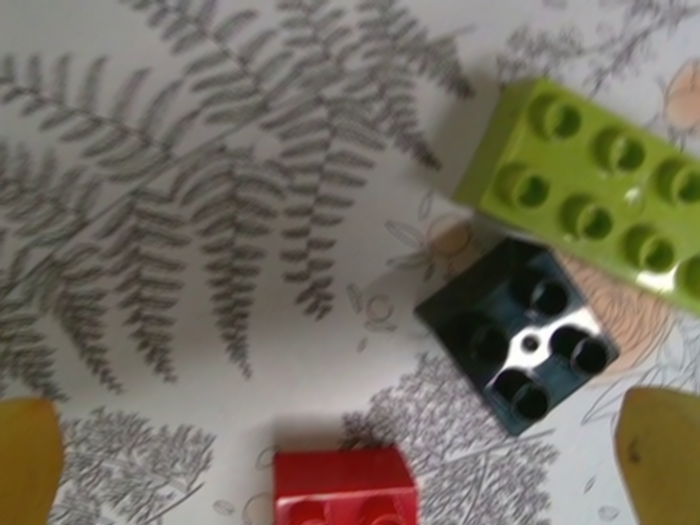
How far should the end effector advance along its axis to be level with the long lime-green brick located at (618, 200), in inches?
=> 2.0 inches.
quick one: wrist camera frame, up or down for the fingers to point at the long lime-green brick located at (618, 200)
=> Up.
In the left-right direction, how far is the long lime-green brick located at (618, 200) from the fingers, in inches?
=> Right: 2.4 inches.
